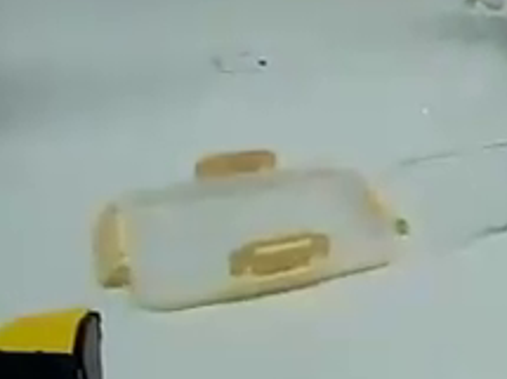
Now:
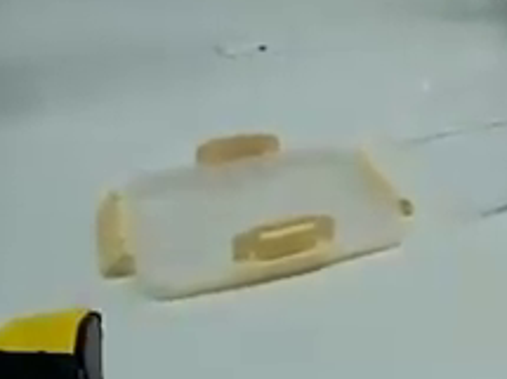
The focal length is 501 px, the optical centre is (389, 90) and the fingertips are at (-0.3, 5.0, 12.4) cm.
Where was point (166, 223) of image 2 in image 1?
[163, 236]
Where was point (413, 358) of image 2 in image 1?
[406, 374]
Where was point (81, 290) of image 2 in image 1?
[77, 296]
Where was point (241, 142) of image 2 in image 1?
[238, 158]
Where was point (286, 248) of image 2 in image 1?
[282, 263]
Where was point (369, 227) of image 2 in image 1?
[364, 245]
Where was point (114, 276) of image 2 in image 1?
[110, 286]
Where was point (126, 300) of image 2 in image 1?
[122, 309]
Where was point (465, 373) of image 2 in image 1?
out of view
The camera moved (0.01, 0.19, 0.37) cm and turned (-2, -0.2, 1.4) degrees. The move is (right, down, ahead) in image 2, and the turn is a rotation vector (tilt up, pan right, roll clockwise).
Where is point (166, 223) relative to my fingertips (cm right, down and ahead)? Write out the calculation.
In image 1: (163, 236)
Lens distortion: too large to triangulate
Estimated depth ≈ 28.7 cm
Right of the camera ≈ -14.1 cm
Down from the camera ≈ 8.4 cm
Offset = (right, down, depth) − fingertips = (-14.1, 8.4, 28.7) − (-0.3, 5.0, 12.4) = (-13.8, 3.4, 16.3) cm
Between the fingers? no
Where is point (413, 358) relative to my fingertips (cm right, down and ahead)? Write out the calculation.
In image 1: (406, 374)
Lens distortion: too large to triangulate
Estimated depth ≈ 22.6 cm
Right of the camera ≈ 1.2 cm
Down from the camera ≈ 13.5 cm
Offset = (right, down, depth) − fingertips = (1.2, 13.5, 22.6) − (-0.3, 5.0, 12.4) = (1.5, 8.5, 10.2) cm
Between the fingers? no
